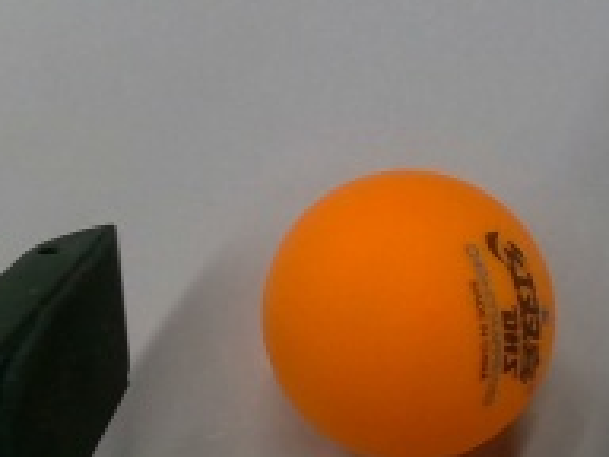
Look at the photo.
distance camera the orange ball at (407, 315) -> Roughly 7.9 cm
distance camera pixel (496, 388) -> Roughly 7.9 cm
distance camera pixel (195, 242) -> Roughly 12.5 cm
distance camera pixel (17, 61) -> Roughly 14.9 cm
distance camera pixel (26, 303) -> Roughly 7.1 cm
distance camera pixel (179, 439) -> Roughly 10.4 cm
